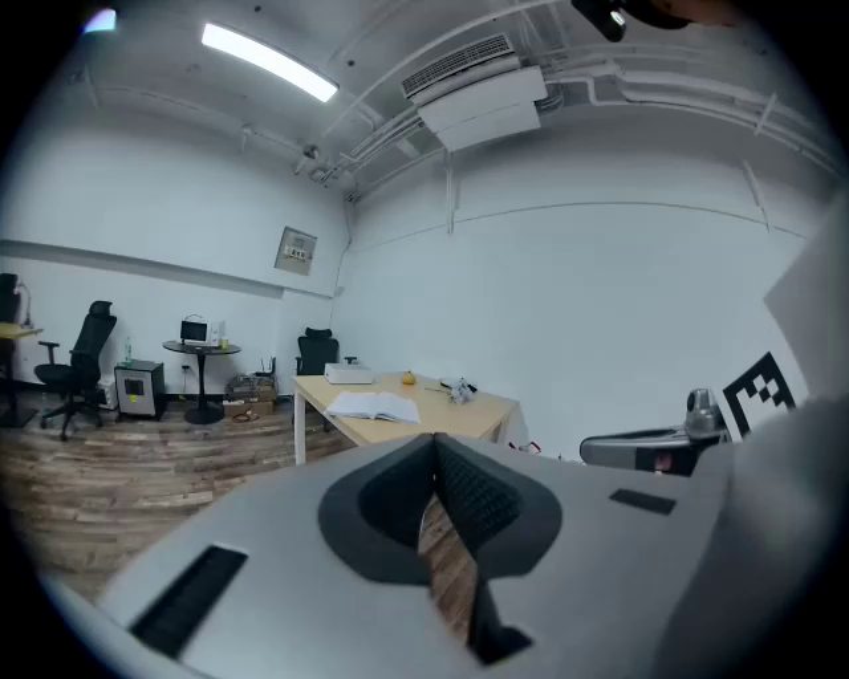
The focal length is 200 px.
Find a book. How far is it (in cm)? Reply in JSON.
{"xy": [377, 409], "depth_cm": 75.0}
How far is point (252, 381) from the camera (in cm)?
180.8
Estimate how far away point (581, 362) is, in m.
1.002
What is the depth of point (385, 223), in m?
2.223
